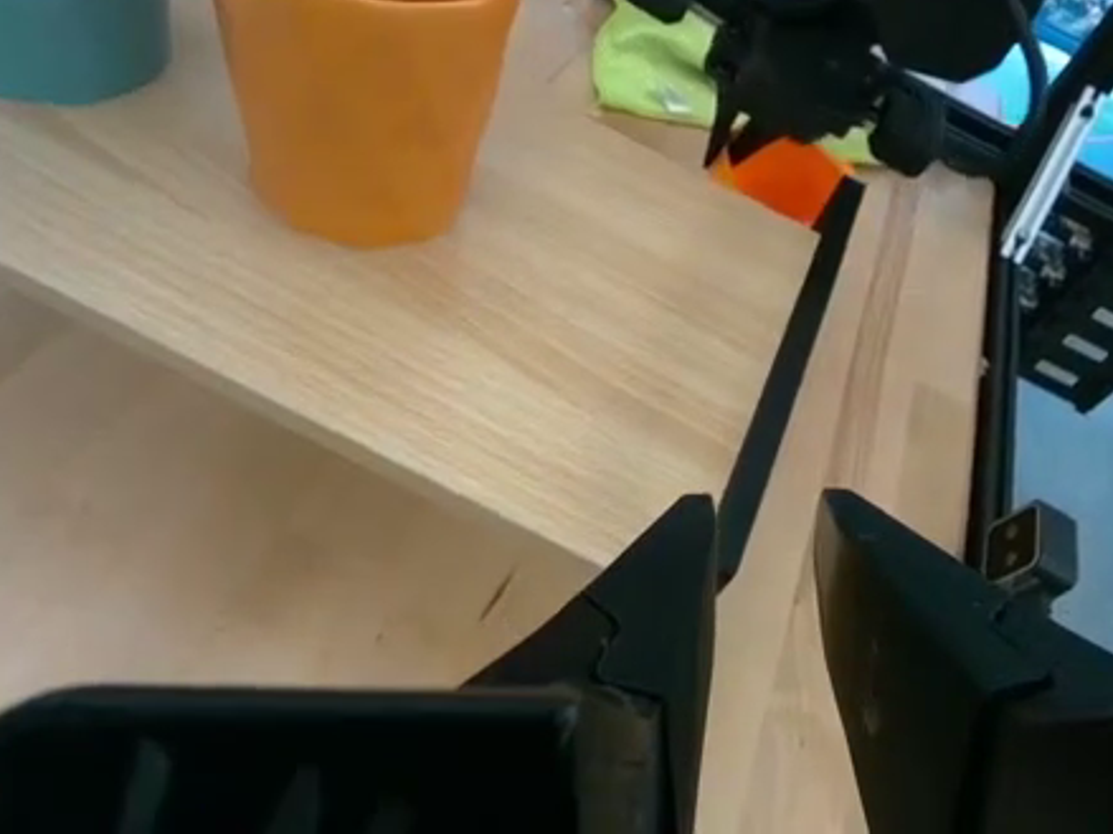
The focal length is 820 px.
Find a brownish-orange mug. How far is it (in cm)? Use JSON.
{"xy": [366, 6], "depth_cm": 20.7}
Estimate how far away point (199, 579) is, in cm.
34.1
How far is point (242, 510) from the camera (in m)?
0.364
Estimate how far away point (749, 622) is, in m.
0.411
